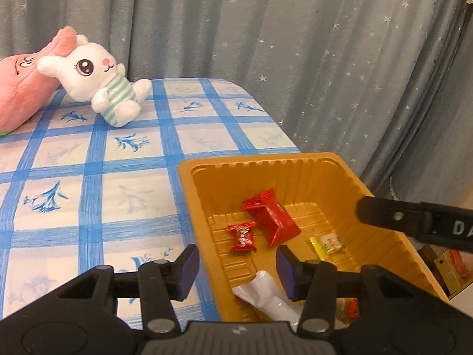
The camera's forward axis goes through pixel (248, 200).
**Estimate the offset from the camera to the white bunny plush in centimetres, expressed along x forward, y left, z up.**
(31.8, 21.9, 16.6)

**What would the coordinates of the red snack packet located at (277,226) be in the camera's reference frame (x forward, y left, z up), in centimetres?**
(27.9, -4.2, -4.3)

